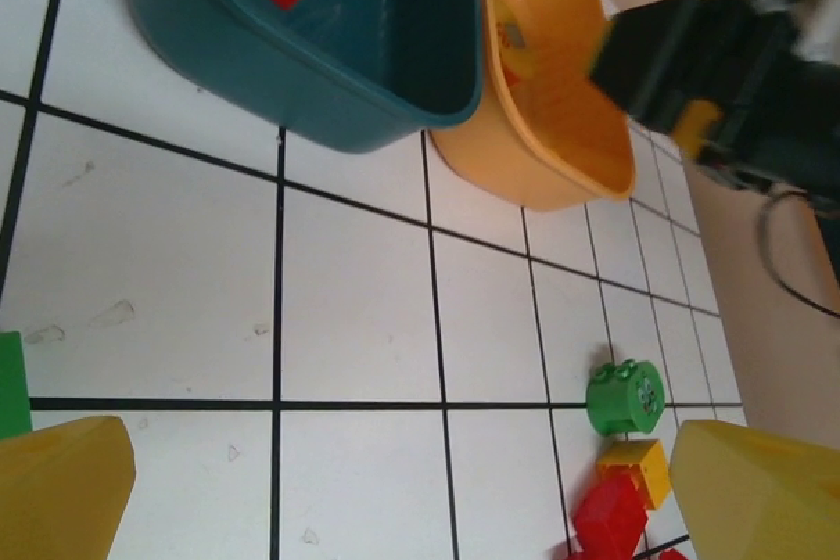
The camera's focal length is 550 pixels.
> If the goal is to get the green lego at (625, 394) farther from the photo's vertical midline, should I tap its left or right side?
Left.
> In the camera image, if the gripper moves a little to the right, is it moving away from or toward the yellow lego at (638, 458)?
Toward.
